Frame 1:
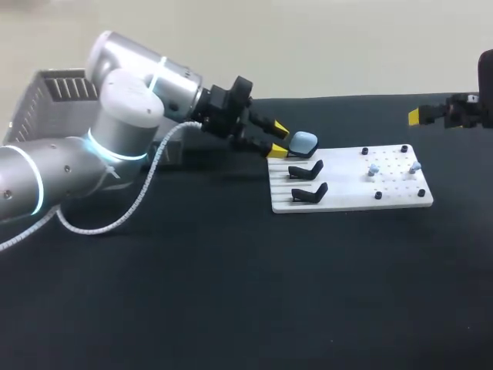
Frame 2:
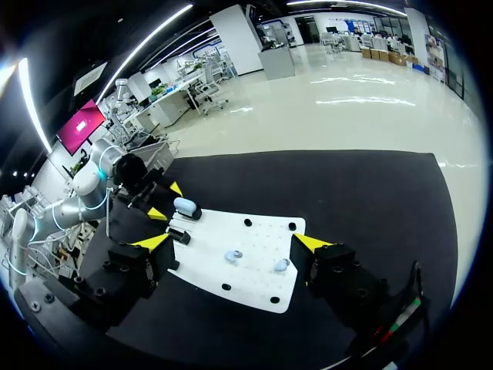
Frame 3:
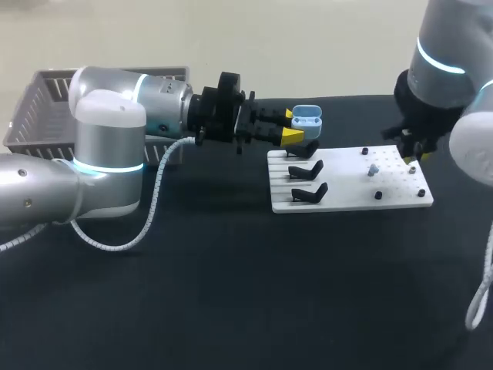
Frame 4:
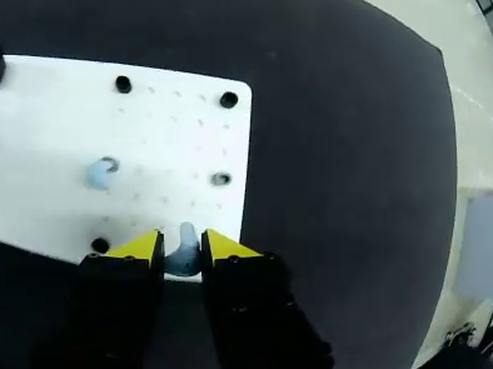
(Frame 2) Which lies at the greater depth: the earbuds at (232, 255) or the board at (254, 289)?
the earbuds
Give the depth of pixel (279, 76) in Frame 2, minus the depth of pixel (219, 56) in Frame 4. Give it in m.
3.127 metres
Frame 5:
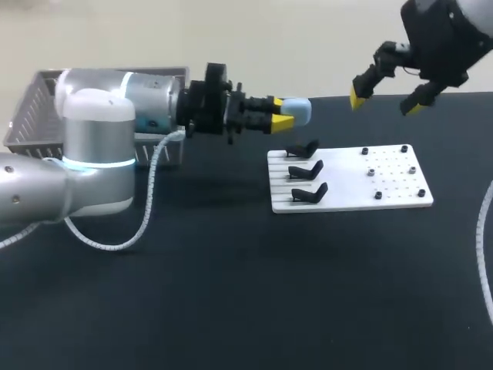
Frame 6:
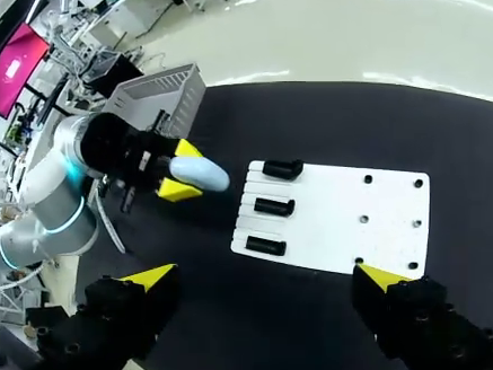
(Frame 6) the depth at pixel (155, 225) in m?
about 0.462 metres
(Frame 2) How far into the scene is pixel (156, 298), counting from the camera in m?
about 0.240 metres
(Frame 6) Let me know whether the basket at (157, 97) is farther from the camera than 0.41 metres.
yes
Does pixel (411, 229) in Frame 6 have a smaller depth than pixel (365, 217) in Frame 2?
no
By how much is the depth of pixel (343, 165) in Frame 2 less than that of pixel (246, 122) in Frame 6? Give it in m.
0.164 metres
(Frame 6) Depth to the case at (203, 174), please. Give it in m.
about 0.207 metres
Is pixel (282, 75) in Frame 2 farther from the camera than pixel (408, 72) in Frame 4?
yes
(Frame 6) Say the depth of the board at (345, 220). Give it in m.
about 0.317 metres
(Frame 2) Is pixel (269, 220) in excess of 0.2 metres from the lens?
yes
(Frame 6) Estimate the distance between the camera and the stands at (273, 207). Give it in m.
about 0.346 metres
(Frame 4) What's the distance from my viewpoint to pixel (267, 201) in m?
about 0.212 metres
